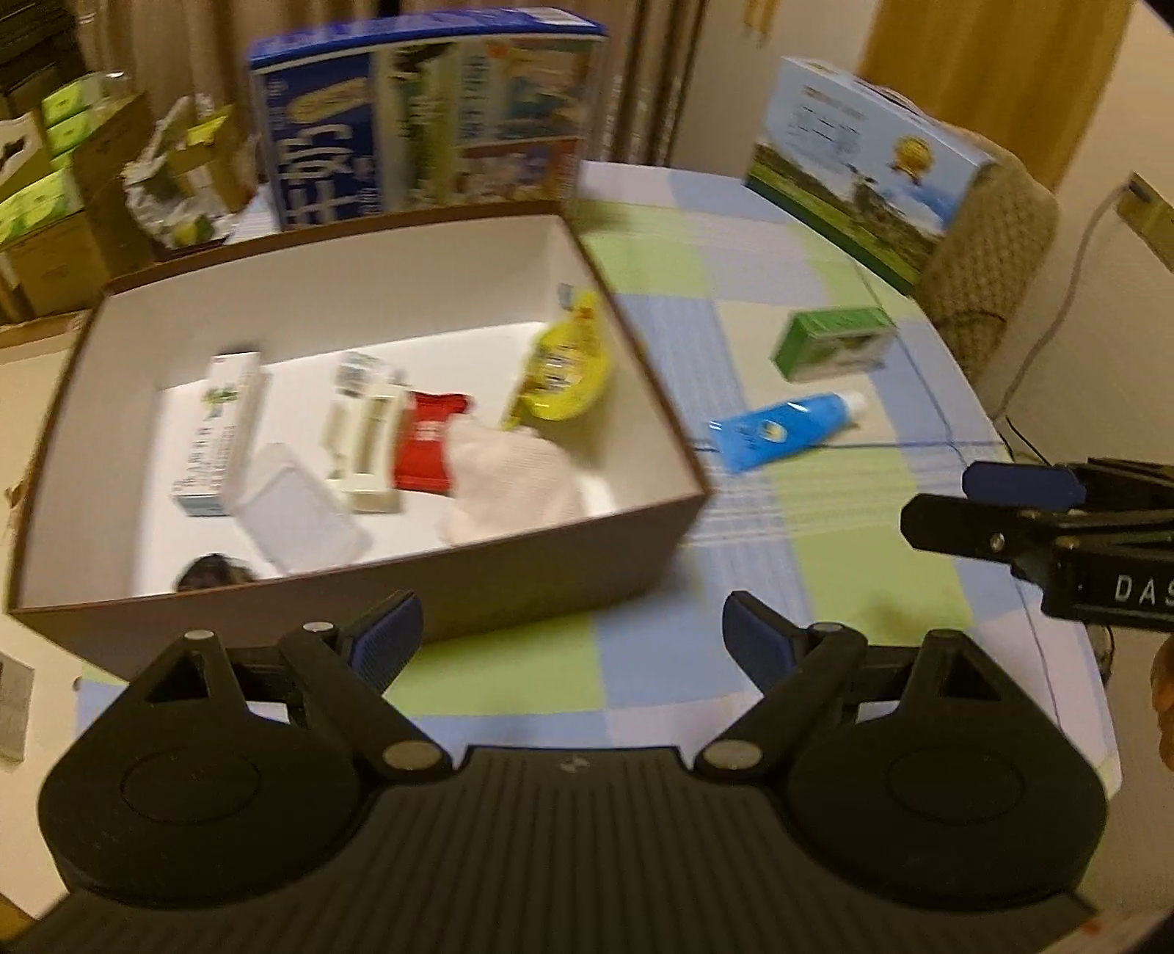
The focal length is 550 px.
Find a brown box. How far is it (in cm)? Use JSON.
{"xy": [557, 572], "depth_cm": 24.2}
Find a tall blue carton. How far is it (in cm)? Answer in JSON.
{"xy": [426, 117], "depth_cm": 34.8}
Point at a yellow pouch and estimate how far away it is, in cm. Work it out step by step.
Position in the image: (565, 368)
Edge pixels: (546, 421), (597, 302)
Span in pixels = √((597 − 546)² + (421 − 302)²) = 129 px
True span ≈ 7.7 cm
Depth = focal length × true span / span in pixels = 550 × 7.7 / 129 = 32.8 cm
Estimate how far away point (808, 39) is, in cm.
62.4
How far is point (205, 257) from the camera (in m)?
0.286
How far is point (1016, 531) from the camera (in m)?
0.122
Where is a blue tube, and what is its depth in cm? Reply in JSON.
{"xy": [786, 425], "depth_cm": 39.8}
